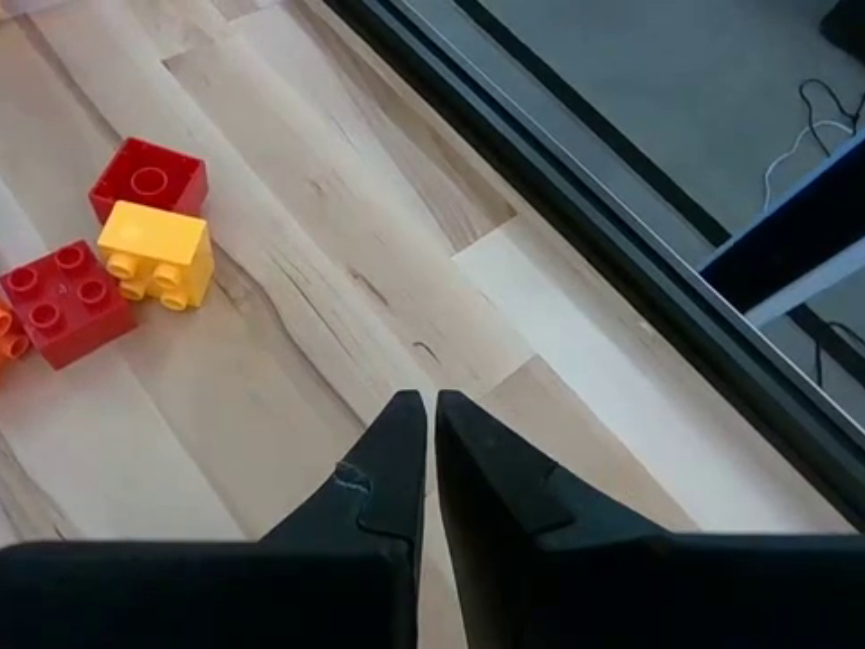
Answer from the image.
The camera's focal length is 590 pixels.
**Width across the yellow block at pixel x=154, y=240, please. Round it.**
4 cm.

**From this vantage point, how far off is the yellow block at pixel x=154, y=240? Round it.**
20 cm.

